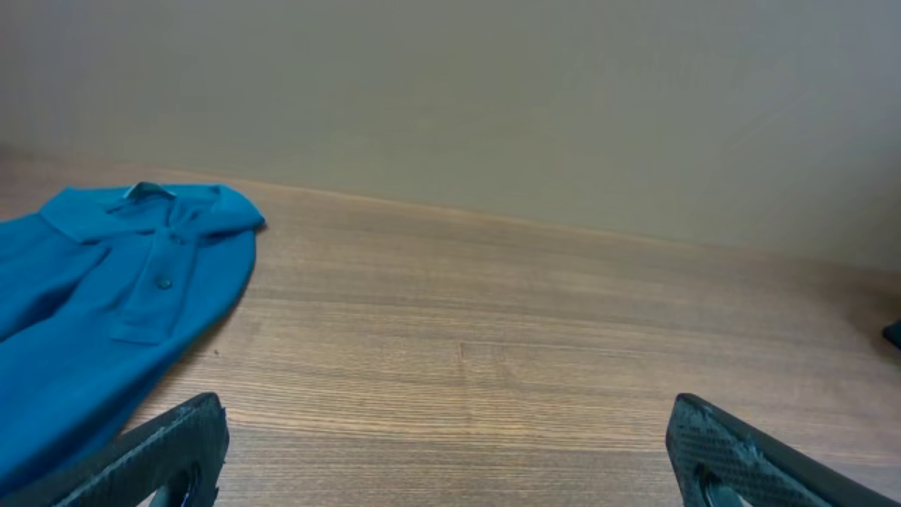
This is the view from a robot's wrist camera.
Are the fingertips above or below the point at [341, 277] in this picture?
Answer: below
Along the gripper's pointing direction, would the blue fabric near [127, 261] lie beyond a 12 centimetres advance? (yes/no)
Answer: yes
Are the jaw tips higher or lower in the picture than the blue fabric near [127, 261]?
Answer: lower
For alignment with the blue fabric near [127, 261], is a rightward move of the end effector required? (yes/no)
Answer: no
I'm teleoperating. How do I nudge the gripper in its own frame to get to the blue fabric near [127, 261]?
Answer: left by 26.4 centimetres, then down by 9.5 centimetres, then forward by 25.7 centimetres
